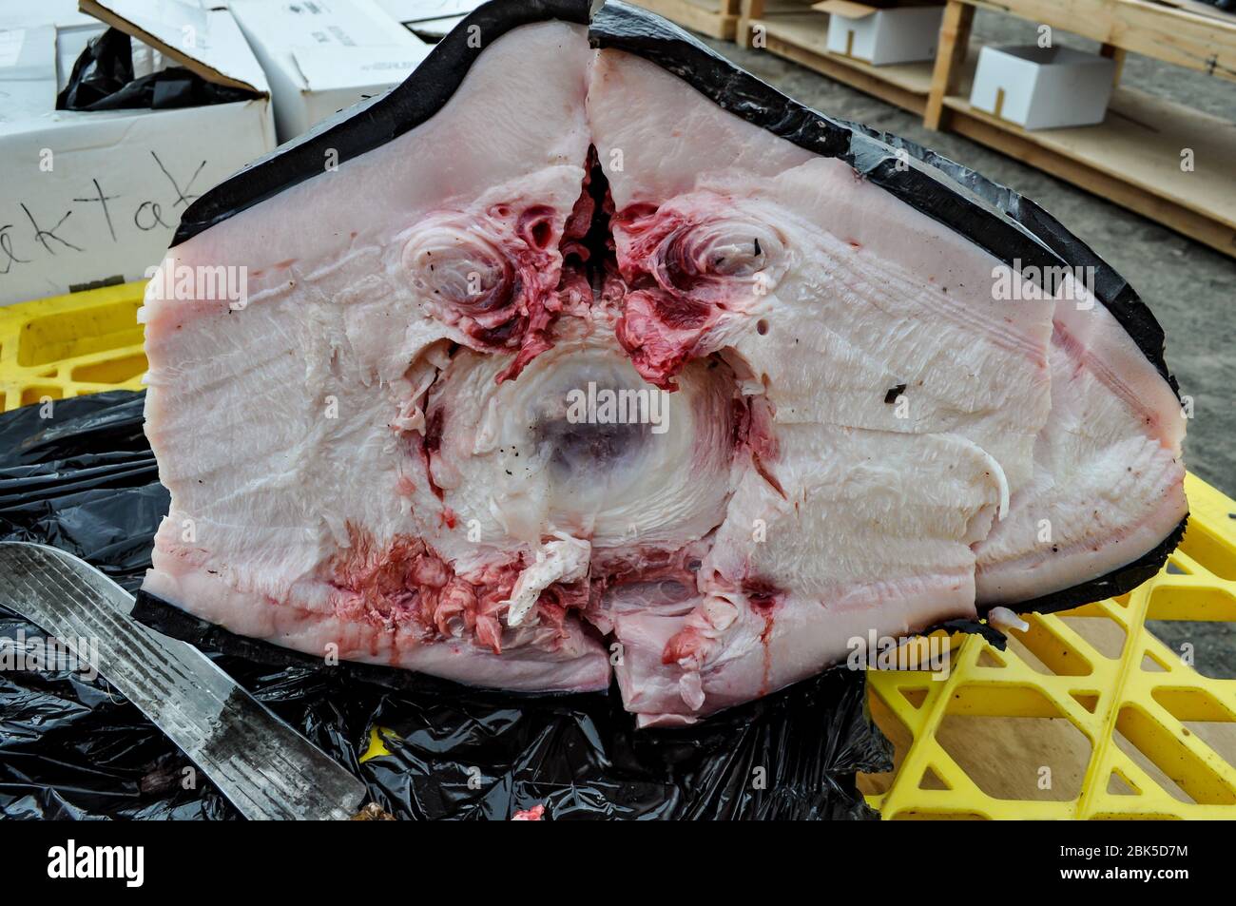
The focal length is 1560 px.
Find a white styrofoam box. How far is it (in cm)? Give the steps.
Location: (1043, 86)
Opposite edges: (975, 82), (1111, 89)
Span in the image = √((1111 − 975)² + (89 − 82)²) = 136 px
Real span ≈ 38.0 cm
Depth = focal length × real span / span in the image = 1560 × 38.0 / 136 = 435.9 cm
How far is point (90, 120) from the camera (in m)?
2.488
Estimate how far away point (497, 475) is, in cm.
189.3
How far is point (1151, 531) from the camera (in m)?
1.937
